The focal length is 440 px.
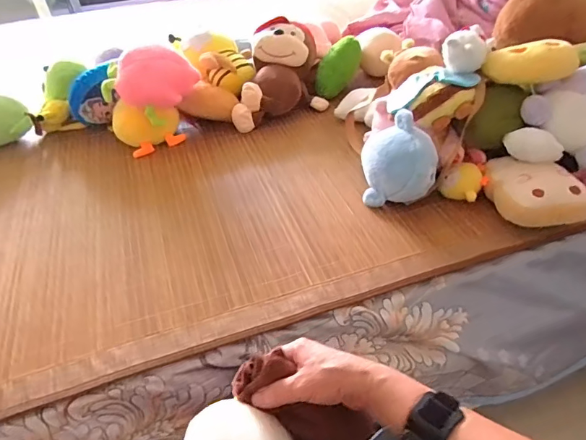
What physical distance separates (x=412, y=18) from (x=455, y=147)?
683 millimetres

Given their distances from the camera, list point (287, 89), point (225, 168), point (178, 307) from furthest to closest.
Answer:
point (287, 89)
point (225, 168)
point (178, 307)

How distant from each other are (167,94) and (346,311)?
62.8 cm

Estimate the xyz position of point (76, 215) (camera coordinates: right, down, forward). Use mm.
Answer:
(-415, -9, 872)

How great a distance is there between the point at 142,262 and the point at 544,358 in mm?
746

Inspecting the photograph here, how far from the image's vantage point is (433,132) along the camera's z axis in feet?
2.748

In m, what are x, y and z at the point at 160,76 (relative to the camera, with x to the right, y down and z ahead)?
(-0.283, -0.307, 0.960)

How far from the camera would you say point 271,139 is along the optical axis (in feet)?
3.511

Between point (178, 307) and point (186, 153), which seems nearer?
point (178, 307)

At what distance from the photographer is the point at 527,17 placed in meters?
1.068

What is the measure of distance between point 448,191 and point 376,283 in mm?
264

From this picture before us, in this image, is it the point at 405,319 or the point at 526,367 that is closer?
the point at 405,319

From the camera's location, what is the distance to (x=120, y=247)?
0.793 m

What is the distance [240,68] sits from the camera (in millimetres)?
1149

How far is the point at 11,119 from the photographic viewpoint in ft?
3.487

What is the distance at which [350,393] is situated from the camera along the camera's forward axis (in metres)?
0.416

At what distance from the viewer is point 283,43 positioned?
115.8 cm

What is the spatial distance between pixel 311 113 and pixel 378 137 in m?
0.347

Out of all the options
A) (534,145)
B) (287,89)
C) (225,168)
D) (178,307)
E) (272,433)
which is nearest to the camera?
(272,433)

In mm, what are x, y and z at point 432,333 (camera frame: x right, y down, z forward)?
(226, 184, 711)

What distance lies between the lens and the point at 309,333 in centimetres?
66.9

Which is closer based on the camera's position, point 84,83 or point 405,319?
point 405,319

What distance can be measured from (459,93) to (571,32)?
426 millimetres
